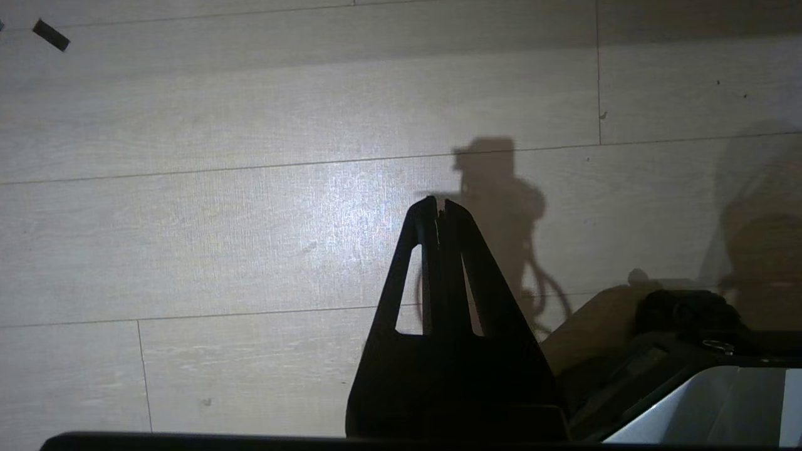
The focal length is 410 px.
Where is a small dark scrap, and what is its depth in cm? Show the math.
Position in the image: (51, 34)
Opposite edges: (35, 24), (67, 46)
Size in the image = √((67 − 35)² + (46 − 24)²) = 39 px
Real size ≈ 4.8 cm
Depth = focal length × real size / size in the image = 410 × 4.8 / 39 = 50.5 cm
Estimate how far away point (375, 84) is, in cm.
53.4
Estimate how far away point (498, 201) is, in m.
0.546
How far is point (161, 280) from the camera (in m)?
0.564
